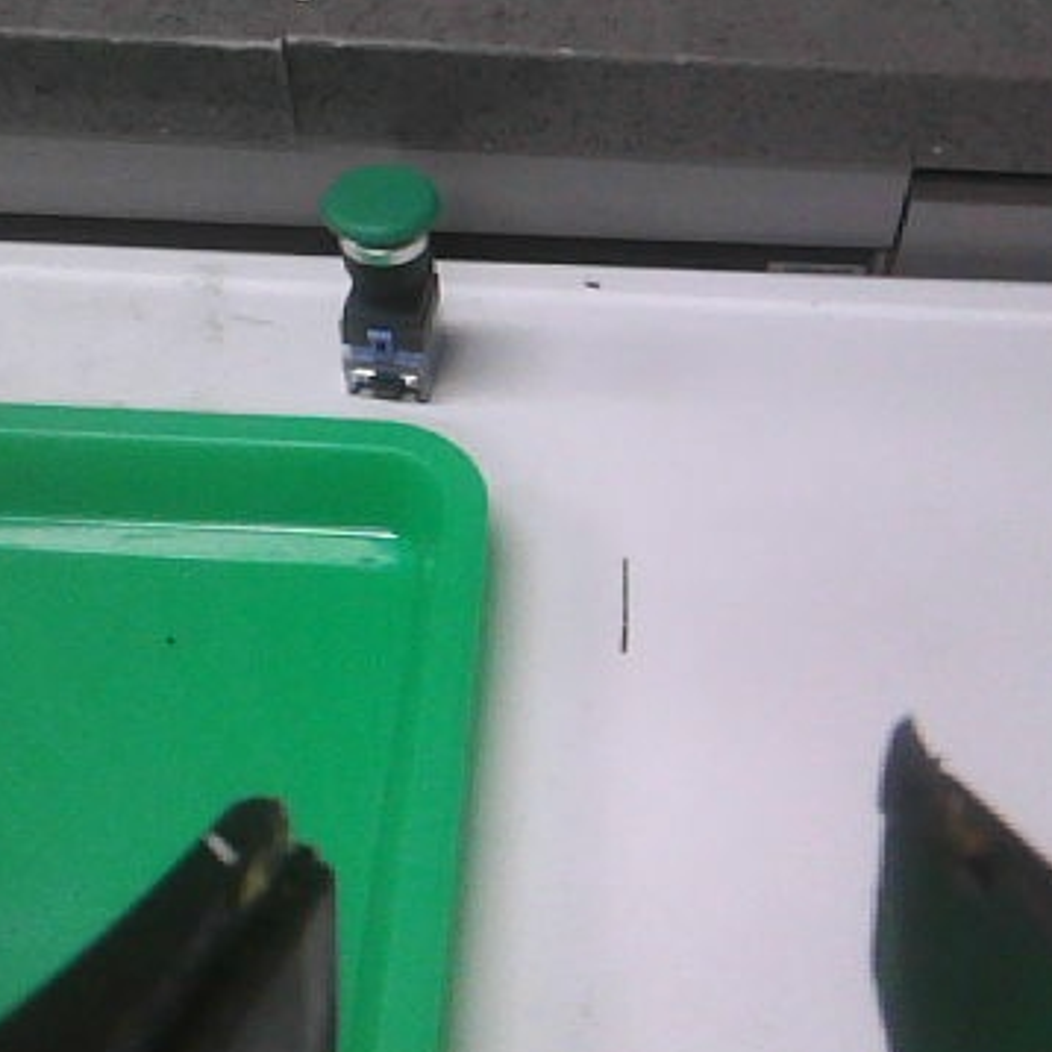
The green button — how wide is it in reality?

3.8 cm.

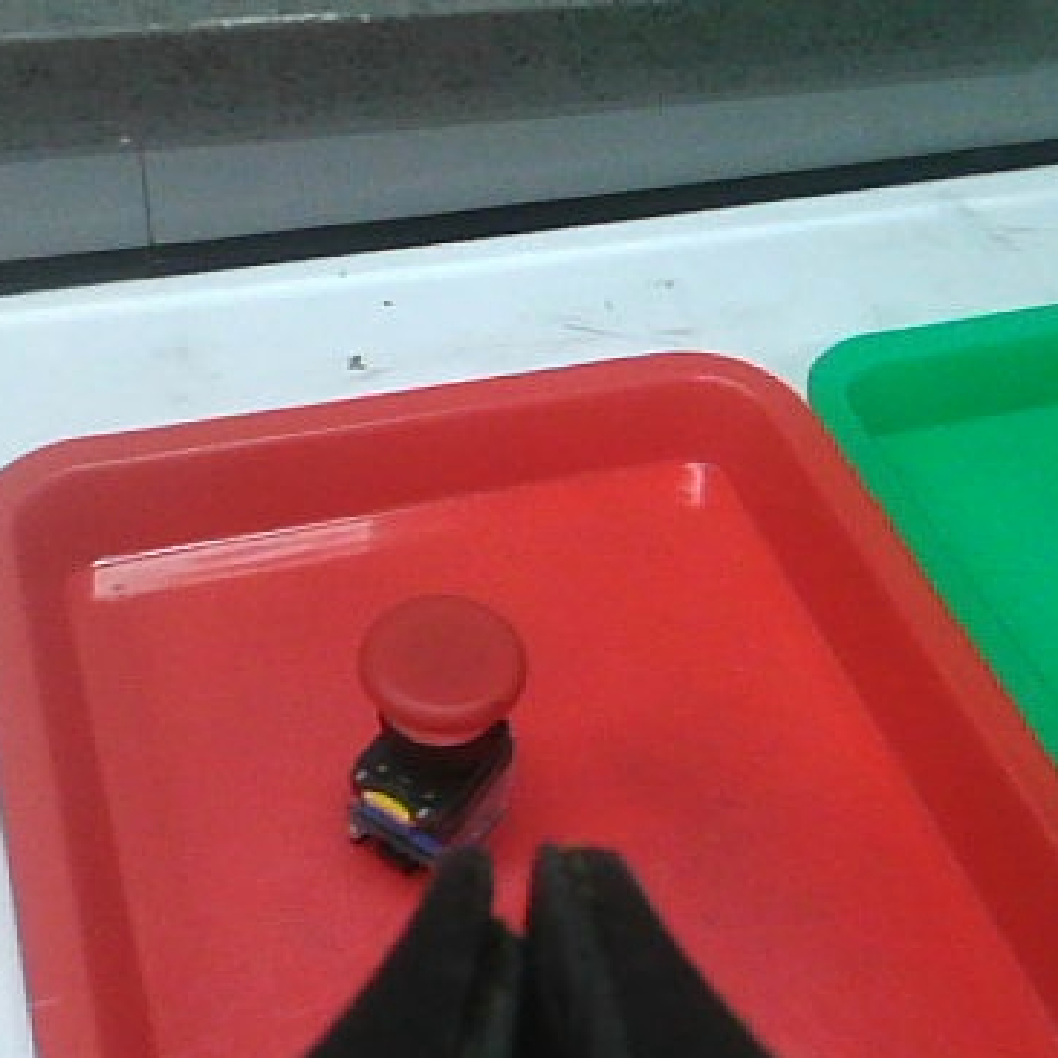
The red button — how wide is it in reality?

3.7 cm.

